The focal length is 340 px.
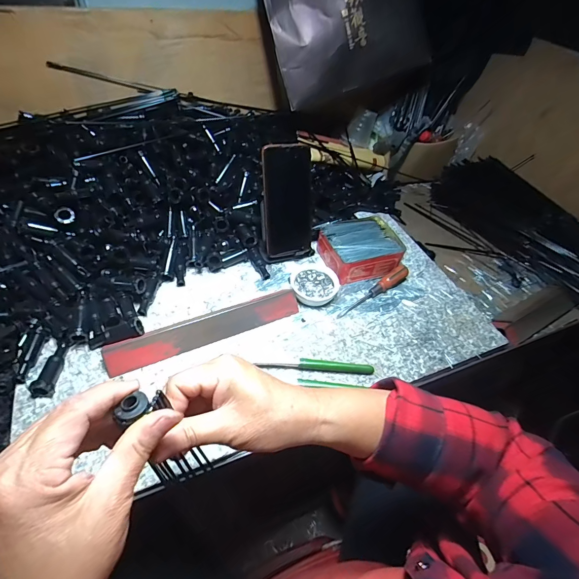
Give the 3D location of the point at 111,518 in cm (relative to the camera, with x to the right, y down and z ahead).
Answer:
(-8.9, 11.5, 17.1)

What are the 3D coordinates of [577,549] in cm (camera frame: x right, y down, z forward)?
(18.0, 16.3, 21.3)

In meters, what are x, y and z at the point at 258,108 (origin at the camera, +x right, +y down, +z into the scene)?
(-0.065, -0.382, 0.718)

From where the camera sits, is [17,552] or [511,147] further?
[511,147]

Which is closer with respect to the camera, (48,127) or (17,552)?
(17,552)

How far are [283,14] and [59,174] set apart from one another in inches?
17.80

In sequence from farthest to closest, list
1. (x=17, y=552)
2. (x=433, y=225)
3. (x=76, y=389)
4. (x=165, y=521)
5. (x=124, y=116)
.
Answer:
1. (x=433, y=225)
2. (x=124, y=116)
3. (x=165, y=521)
4. (x=76, y=389)
5. (x=17, y=552)

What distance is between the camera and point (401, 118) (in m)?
0.749

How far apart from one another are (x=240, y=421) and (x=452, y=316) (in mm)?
418

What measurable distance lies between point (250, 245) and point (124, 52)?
390 millimetres

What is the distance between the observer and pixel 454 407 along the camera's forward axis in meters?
0.308

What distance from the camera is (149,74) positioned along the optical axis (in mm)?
605

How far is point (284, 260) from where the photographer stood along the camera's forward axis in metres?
0.583

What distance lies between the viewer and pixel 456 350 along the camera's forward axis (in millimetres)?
493

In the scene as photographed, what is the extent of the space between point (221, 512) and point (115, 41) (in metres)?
1.143

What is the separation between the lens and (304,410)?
0.834 feet

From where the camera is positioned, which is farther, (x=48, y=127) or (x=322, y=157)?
(x=322, y=157)

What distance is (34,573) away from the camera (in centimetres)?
14.5

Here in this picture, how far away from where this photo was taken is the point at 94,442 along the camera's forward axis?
0.222 metres

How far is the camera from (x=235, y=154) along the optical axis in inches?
24.94

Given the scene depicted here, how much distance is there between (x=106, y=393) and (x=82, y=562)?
7.6 cm

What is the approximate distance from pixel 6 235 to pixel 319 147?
551 millimetres

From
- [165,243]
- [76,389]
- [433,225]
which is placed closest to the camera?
[76,389]
